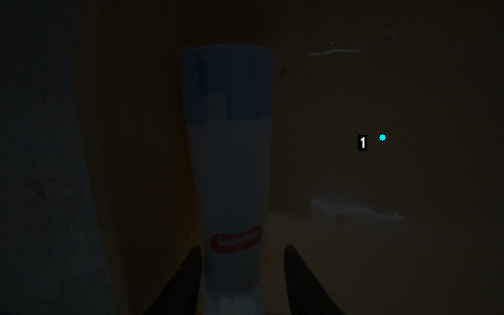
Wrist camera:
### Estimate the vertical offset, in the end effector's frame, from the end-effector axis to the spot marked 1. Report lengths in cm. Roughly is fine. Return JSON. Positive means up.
{"up_cm": 5}

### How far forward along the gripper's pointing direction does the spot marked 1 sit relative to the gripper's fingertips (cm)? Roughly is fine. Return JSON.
{"result_cm": 4}

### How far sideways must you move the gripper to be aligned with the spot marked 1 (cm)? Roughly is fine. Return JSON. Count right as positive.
{"right_cm": 8}

